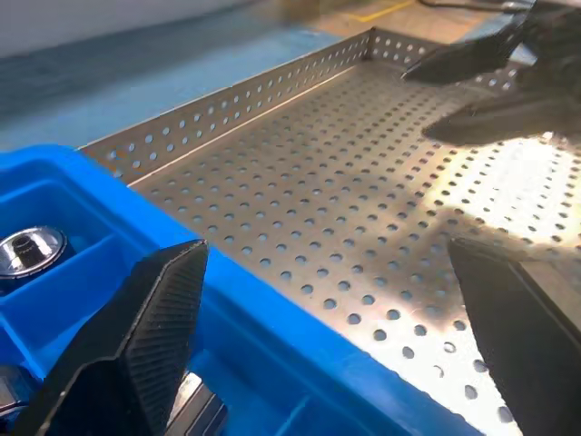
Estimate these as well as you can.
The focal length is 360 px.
**From the camera's point of view, which is nearer: the surface at (304,236) or the surface at (516,330)?**
the surface at (516,330)

**distance from the surface at (319,34) to the surface at (338,268) (cm)?**
about 46.4 centimeters

**What's the camera depth reading for the surface at (319,34) (cm)?**
about 54.9 centimeters

